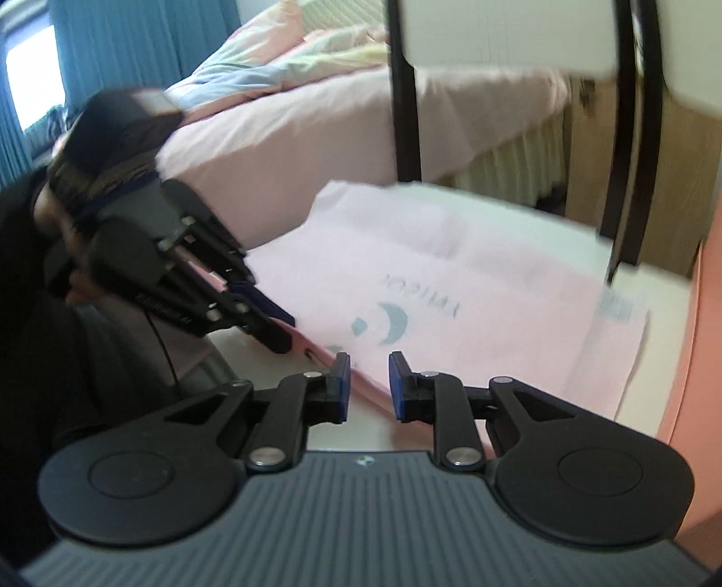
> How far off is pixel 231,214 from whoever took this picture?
about 37.4 cm
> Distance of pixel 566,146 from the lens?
about 87.5 cm
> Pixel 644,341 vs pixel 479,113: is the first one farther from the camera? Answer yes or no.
no
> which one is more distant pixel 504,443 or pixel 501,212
pixel 501,212
